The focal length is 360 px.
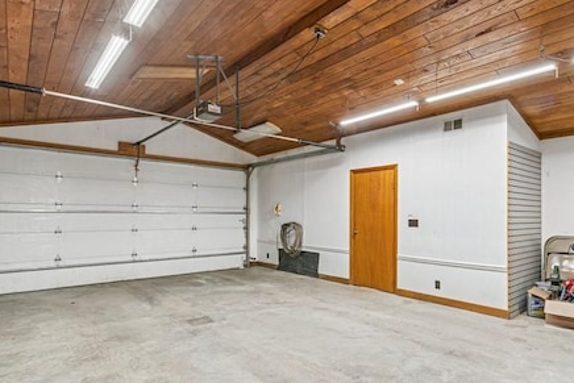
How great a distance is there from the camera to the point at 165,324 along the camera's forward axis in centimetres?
437

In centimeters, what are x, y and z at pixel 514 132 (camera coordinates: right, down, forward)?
(314, -81, 503)

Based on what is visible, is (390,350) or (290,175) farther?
(290,175)

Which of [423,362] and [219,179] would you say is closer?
[423,362]

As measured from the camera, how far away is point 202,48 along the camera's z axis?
3.93 metres

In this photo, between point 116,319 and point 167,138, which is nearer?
point 116,319

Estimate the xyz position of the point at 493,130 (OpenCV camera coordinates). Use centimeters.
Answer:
(284, -82, 501)

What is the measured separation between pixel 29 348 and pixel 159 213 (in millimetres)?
4549

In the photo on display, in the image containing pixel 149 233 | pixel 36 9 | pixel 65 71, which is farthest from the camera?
pixel 149 233

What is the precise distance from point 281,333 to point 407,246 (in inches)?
116

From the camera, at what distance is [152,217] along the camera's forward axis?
25.8 ft

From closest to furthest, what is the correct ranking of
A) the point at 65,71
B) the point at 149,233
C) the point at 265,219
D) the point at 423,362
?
the point at 423,362 → the point at 65,71 → the point at 149,233 → the point at 265,219

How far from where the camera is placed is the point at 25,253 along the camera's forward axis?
6.31 metres

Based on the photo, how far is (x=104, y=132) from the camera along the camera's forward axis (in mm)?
7299

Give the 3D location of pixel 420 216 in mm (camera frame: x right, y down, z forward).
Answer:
(2181, 419, 5866)

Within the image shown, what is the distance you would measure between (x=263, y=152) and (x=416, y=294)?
512 centimetres

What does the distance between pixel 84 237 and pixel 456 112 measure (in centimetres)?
697

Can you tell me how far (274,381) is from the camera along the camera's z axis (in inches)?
113

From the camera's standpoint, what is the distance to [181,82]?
16.3ft

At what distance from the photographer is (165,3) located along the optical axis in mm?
2937

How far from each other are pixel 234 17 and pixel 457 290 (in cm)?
469

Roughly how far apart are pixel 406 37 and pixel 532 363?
10.8ft

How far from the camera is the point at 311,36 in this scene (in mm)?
3661
